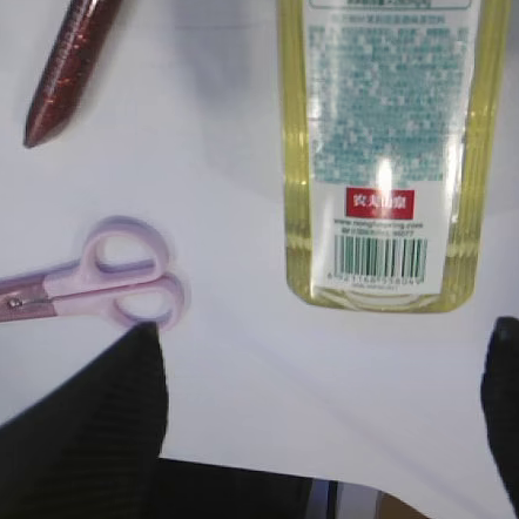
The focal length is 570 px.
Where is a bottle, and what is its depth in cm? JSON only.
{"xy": [381, 130], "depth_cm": 14.4}
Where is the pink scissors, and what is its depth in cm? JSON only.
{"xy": [78, 284], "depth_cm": 24.7}
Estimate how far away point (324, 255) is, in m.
0.162
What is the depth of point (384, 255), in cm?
15.9
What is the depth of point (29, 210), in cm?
23.8
